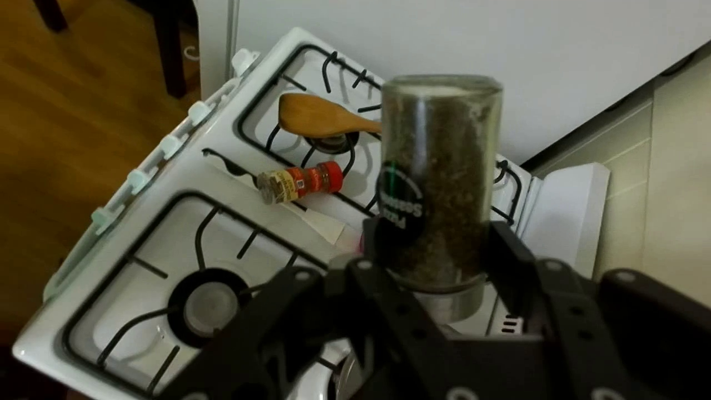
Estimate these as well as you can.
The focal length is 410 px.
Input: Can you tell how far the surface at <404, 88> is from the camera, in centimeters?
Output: Approximately 12.8 centimeters.
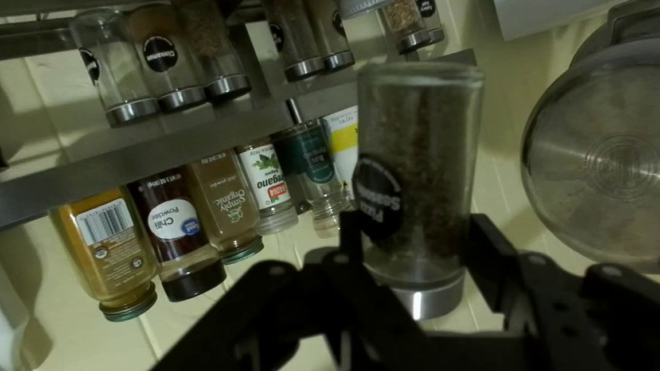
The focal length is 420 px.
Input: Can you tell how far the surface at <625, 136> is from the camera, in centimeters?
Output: Approximately 39.4 centimeters.
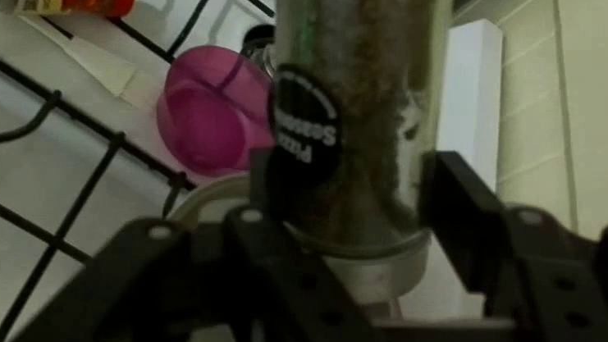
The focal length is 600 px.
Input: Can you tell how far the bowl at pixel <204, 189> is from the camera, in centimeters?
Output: Approximately 37.9 centimeters.
